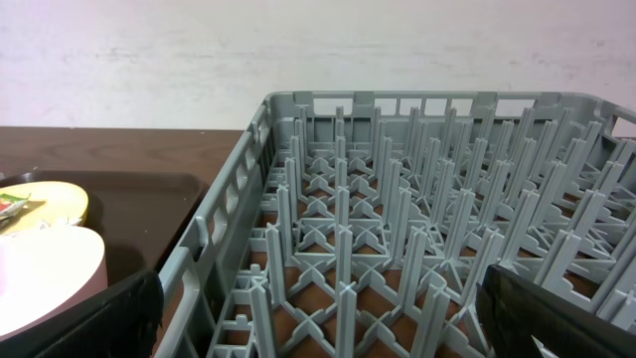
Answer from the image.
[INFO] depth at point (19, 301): 277 mm
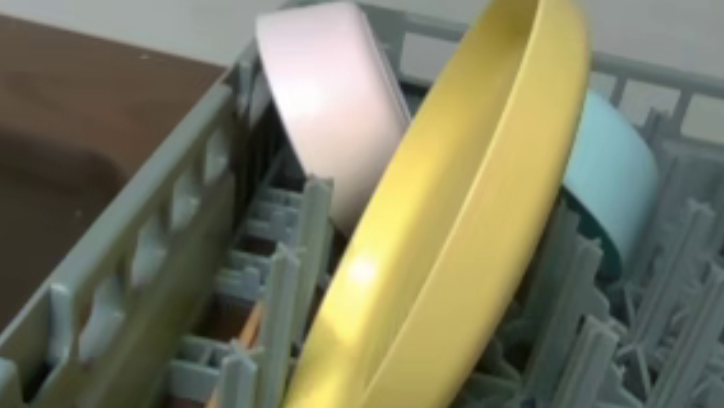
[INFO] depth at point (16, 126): 494 mm
